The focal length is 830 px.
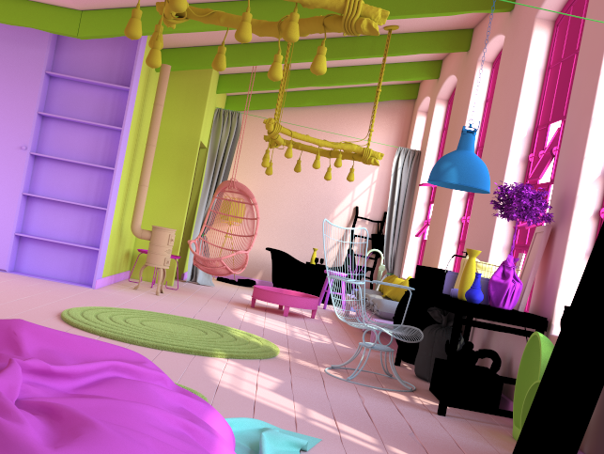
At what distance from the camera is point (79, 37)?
8776 mm

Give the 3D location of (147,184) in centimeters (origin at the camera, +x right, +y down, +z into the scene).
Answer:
(-192, -52, 1033)

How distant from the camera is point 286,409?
5085 millimetres

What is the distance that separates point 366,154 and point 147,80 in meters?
2.88

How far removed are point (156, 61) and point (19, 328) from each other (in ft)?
7.95

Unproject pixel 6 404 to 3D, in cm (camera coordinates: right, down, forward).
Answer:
(-83, 50, 232)

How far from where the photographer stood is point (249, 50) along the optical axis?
10.8 m

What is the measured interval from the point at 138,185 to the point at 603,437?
275 inches

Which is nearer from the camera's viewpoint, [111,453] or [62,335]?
[111,453]

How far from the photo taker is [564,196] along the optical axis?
6.16 m

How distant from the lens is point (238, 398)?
5.15m

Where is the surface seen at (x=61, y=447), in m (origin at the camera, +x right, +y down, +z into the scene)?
(-0.65, 0.59, 2.24)

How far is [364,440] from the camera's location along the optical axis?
467 cm

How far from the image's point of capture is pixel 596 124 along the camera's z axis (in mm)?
5929

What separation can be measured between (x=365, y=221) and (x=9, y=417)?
13.0 metres

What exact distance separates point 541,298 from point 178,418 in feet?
13.0

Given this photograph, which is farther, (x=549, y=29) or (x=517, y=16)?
(x=517, y=16)

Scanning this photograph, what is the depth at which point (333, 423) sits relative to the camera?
195 inches

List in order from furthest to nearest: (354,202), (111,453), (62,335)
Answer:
(354,202)
(62,335)
(111,453)

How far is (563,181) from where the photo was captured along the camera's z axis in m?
6.25

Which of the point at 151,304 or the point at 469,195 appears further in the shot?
the point at 469,195

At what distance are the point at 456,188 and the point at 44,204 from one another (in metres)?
5.06

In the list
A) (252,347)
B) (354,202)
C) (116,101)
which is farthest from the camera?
(354,202)
